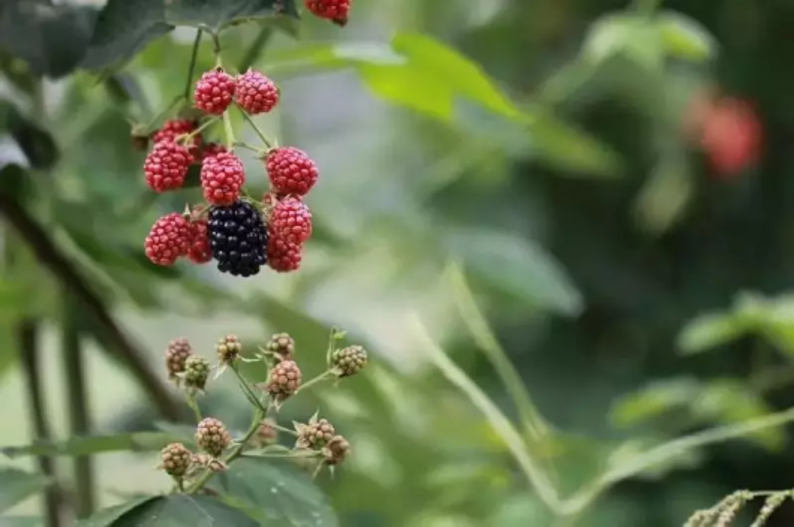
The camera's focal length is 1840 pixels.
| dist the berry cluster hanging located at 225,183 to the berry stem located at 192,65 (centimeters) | 6.7 |
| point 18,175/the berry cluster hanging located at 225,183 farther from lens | point 18,175 |
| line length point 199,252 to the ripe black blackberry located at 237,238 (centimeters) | 3.4 |
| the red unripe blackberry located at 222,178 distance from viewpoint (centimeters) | 51.4 |
